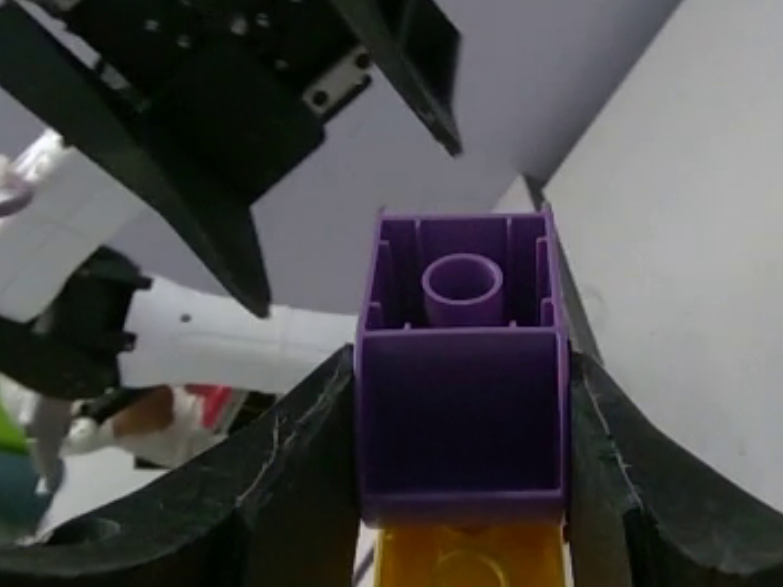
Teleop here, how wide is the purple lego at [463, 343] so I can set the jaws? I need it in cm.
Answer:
About 3.2cm.
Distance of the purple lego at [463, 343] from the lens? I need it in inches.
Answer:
About 5.1in.
